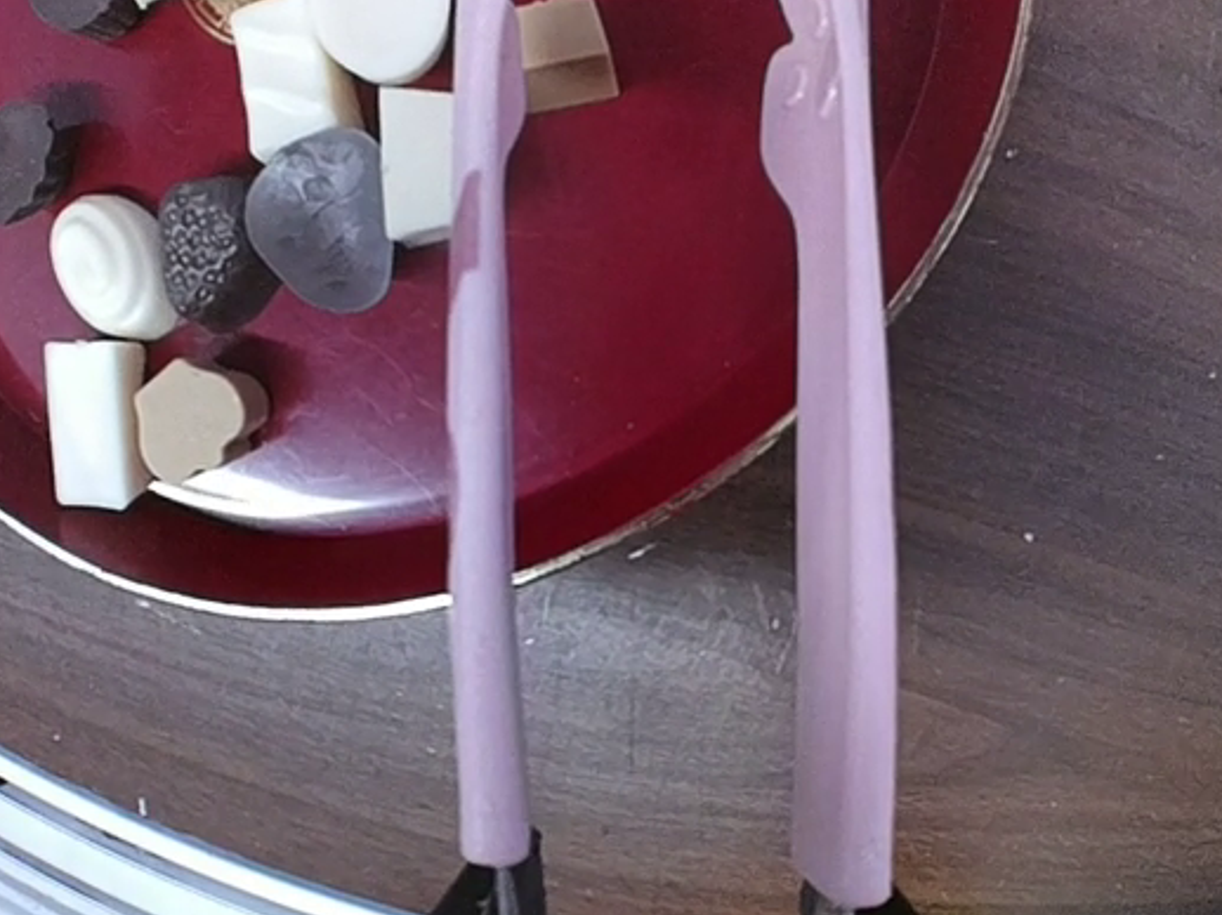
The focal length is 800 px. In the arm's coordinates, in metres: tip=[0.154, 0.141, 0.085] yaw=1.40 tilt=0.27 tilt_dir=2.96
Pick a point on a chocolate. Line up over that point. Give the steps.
Chocolate: at (218, 281)
Where the gripper would land: (668, 632)
Error right in the picture ≈ -0.087 m
Error up in the picture ≈ 0.078 m
Picture right, in the arm's axes = (cos(yaw), sin(yaw)) = (cos(1.40), sin(1.40)) = (0.170, 0.985)
Picture up, in the arm's axes = (-sin(yaw), cos(yaw)) = (-0.985, 0.170)
Move = error right × picture right + error up × picture up = -0.087 × (0.170, 0.985) + 0.078 × (-0.985, 0.170) = (-0.092, -0.072) m
Target = tip + move = (0.154, 0.141) + (-0.092, -0.072) = (0.062, 0.069) m
Length of the move = √((-0.092)² + (-0.072)²) = 0.117 m
Lined up to begin with (within 0.02 m)? 0.117 ≥ 0.02, so no
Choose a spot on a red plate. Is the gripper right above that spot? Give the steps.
Red plate: at (649, 222)
Where the gripper would land: (668, 632)
Error right in the picture ≈ -0.002 m
Error up in the picture ≈ 0.087 m
Picture right, in the arm's axes = (cos(yaw), sin(yaw)) = (cos(1.40), sin(1.40)) = (0.170, 0.985)
Picture up, in the arm's axes = (-sin(yaw), cos(yaw)) = (-0.985, 0.170)
Move = error right × picture right + error up × picture up = -0.002 × (0.170, 0.985) + 0.087 × (-0.985, 0.170) = (-0.086, 0.013) m
Target = tip + move = (0.154, 0.141) + (-0.086, 0.013) = (0.068, 0.154) m
Length of the move = √((-0.086)² + 0.013²) = 0.087 m
Lined up (within 0.02 m)? 0.087 ≥ 0.02, so no
